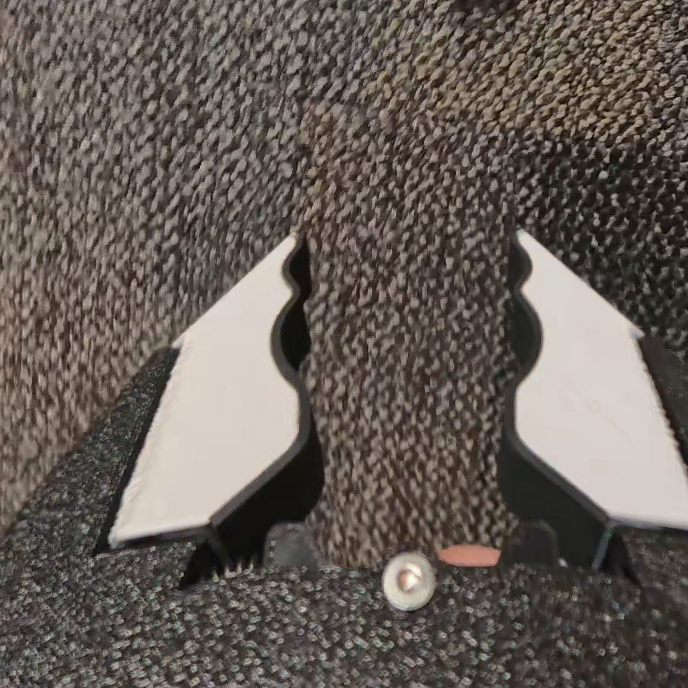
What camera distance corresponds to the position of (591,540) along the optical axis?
6.4 centimetres

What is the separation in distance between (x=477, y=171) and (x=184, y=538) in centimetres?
20.0

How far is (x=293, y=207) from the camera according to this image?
0.23m

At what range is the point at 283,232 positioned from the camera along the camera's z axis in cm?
23.3

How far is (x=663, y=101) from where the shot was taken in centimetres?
19.1

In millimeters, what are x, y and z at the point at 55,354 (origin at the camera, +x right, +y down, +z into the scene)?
(-143, 2, 266)

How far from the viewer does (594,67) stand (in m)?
0.19

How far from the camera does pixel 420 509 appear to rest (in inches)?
10.18

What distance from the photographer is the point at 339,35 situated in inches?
8.14

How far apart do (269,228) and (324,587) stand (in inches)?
7.88

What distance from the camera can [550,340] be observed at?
0.09 metres

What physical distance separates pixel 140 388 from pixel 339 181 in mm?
164

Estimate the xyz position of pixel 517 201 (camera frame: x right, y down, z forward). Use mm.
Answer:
(86, -71, 213)

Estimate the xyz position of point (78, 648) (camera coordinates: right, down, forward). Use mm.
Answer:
(-27, 31, 59)

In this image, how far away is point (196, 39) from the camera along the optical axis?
0.22 metres
